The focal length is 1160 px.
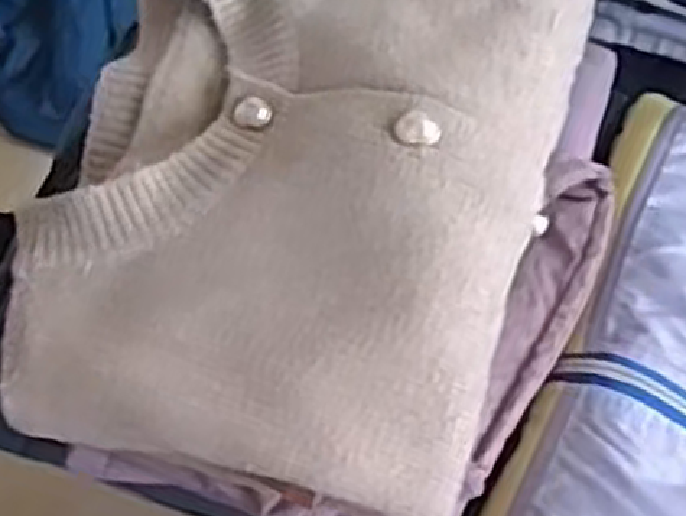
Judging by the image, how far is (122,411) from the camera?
16.35 inches

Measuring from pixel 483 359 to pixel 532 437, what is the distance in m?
0.07

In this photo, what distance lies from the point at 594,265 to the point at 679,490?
104 mm

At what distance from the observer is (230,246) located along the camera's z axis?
43.4cm

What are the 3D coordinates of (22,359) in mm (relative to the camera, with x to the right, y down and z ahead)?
(-117, 37, 432)

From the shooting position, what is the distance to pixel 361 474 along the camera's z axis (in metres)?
0.41

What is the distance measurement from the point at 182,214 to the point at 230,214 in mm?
21

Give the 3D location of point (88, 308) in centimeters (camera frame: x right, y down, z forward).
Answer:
(-9.5, 1.9, 44.1)

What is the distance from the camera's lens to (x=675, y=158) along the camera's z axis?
53.6cm

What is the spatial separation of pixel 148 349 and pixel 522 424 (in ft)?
0.57

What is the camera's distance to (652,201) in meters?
0.53

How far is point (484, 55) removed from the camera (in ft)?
1.56

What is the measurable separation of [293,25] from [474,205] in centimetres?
11.5

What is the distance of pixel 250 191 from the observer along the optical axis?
44.5cm

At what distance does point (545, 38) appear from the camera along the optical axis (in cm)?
48.4

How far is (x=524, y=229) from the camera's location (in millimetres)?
460

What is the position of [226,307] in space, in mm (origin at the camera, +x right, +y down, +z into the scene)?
(-42, 18, 424)

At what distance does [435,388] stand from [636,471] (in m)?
0.10
